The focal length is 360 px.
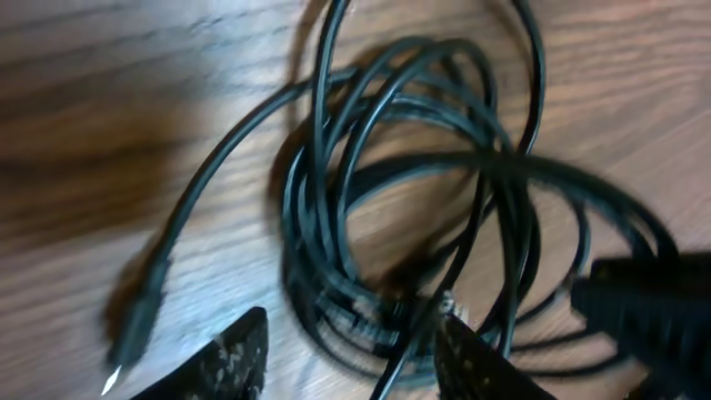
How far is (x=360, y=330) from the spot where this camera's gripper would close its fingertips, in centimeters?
5.8

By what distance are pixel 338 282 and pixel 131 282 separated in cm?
6.6

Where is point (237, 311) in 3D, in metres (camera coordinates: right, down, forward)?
(-0.043, 0.040, 0.130)

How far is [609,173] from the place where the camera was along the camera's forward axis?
0.223 m

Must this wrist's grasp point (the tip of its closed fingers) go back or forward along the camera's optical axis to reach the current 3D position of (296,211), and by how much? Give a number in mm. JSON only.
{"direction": "forward", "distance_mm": 30}

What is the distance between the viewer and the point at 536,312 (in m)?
0.226

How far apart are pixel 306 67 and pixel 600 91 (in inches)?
6.65

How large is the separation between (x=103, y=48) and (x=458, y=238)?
5.96 inches

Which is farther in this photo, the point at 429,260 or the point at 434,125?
the point at 429,260

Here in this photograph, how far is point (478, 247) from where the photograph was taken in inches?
7.25

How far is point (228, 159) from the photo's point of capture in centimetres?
11.3

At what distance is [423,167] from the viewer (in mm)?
141

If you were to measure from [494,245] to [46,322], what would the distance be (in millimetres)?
184

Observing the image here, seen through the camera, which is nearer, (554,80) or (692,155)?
(554,80)

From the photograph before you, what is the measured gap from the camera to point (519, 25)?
0.503 feet

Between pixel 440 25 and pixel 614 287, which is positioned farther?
pixel 440 25

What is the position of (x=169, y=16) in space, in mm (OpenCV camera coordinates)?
(-50, -49, 95)

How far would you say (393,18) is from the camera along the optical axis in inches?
4.93

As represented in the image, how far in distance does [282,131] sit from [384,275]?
7.8 centimetres

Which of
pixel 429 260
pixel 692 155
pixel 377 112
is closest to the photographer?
pixel 377 112

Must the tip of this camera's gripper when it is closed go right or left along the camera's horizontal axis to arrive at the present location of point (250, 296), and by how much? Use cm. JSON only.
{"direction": "left", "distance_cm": 3.8}

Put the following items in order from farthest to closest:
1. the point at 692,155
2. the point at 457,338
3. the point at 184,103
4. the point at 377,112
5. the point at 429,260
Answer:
the point at 692,155 > the point at 429,260 > the point at 377,112 > the point at 184,103 > the point at 457,338

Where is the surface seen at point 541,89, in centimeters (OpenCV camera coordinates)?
(8.6, -5.2, 16.7)

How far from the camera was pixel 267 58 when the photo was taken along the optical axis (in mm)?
110

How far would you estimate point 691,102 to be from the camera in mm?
247

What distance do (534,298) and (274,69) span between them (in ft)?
0.677

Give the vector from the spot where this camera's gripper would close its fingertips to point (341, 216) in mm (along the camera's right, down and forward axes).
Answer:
(-4, -28, 33)
